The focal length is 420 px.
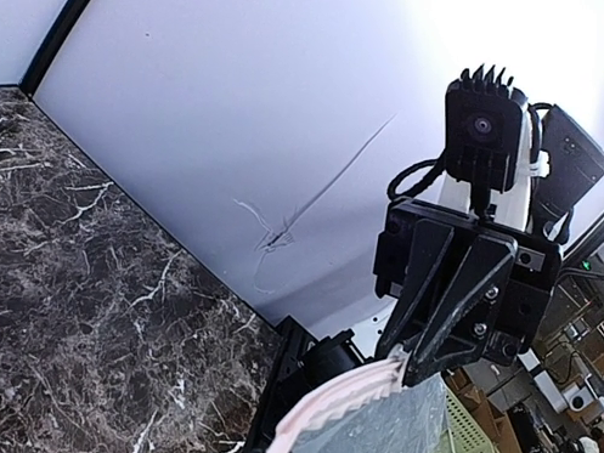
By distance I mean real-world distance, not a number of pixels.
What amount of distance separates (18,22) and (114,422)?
0.680 m

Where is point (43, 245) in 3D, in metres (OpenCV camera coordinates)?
(-0.325, 0.022, 0.454)

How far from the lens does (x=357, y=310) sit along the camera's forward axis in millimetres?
773

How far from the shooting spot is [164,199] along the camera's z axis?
0.756m

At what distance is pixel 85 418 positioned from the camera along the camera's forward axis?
339 mm

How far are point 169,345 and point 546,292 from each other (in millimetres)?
450

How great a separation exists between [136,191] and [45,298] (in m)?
0.386

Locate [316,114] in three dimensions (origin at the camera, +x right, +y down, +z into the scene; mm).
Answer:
(26, -186, 681)

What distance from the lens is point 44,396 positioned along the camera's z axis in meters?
0.320

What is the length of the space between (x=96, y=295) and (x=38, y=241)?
0.344ft

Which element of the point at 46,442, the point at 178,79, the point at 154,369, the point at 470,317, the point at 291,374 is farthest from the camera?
the point at 178,79

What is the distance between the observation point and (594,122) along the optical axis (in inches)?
24.06

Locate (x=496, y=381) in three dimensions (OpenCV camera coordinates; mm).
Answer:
(2017, 1547, 3750)

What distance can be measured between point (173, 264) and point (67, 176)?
226 mm

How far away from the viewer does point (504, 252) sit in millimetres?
177

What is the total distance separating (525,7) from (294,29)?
0.402 m

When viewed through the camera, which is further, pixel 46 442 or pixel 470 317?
pixel 46 442

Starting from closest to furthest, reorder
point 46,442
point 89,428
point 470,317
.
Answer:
1. point 470,317
2. point 46,442
3. point 89,428

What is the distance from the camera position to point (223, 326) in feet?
2.043

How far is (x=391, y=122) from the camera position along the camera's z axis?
2.195 feet

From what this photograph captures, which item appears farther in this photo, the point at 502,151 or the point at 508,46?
the point at 508,46

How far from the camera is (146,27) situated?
0.665m

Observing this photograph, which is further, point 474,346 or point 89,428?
point 89,428
